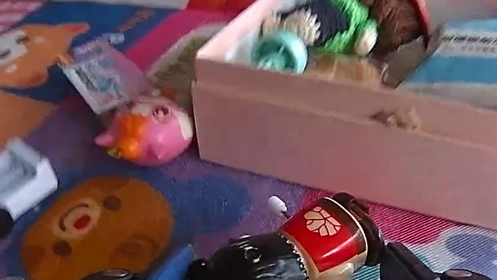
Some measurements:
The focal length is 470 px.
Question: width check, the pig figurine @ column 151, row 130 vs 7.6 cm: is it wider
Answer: nope

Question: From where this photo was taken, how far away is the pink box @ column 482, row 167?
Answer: Somewhere near 20.6 cm.

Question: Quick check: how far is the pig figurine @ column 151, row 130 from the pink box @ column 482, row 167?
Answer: Around 16.9 cm, point to point.

